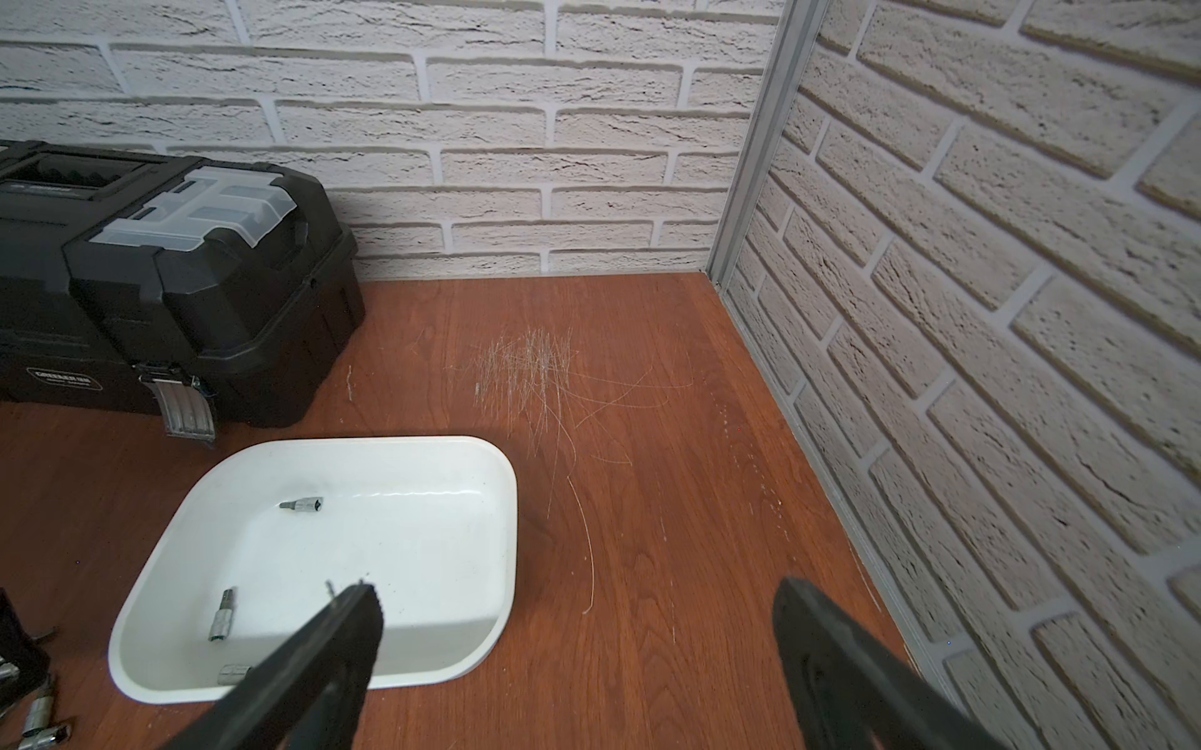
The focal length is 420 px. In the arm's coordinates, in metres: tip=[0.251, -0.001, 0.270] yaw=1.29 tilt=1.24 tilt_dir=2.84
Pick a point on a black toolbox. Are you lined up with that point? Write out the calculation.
Black toolbox: at (181, 300)
Spot straight below the gripper: (555, 744)
Gap right in the image ≈ -0.297 m
Gap up in the image ≈ 0.224 m
Image right, in the arm's axes = (cos(yaw), sin(yaw)) = (cos(1.29), sin(1.29)) = (0.277, 0.961)
Image up, in the arm's axes = (-sin(yaw), cos(yaw)) = (-0.961, 0.277)
Move = gap right × image right + gap up × image up = -0.297 × (0.277, 0.961) + 0.224 × (-0.961, 0.277) = (-0.298, -0.223) m
New position = tip + move = (0.251, -0.001) + (-0.298, -0.223) = (-0.047, -0.224) m
Distance to move = √((-0.298)² + (-0.223)²) = 0.372 m
Lined up (within 0.02 m)? 0.372 ≥ 0.02, so no
